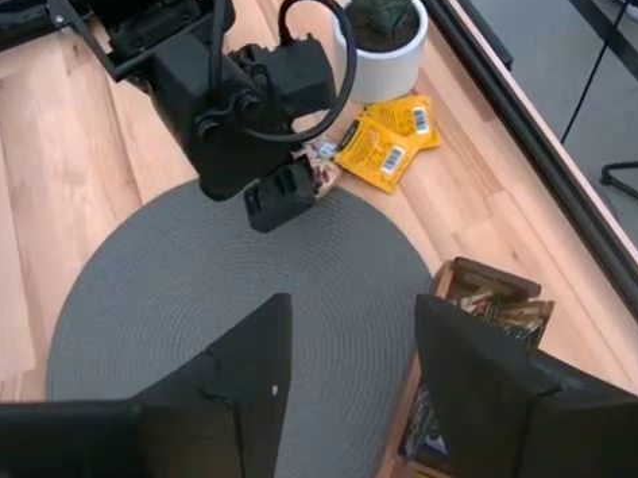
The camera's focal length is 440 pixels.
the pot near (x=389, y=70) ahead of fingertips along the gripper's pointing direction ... 370 mm
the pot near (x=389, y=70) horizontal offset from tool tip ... 60 mm to the right
